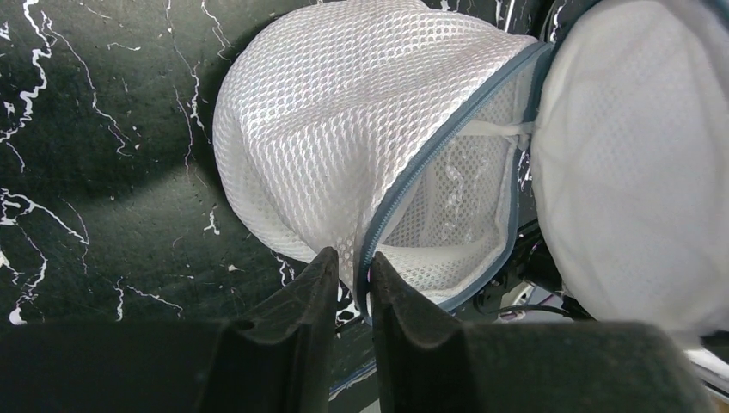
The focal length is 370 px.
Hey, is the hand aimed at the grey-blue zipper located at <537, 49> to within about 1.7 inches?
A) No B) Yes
A)
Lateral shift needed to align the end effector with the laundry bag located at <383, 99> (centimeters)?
Right 1.2 centimeters.
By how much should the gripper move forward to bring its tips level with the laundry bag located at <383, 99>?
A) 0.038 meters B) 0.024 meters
A)
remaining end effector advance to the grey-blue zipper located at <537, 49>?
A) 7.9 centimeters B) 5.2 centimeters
B)
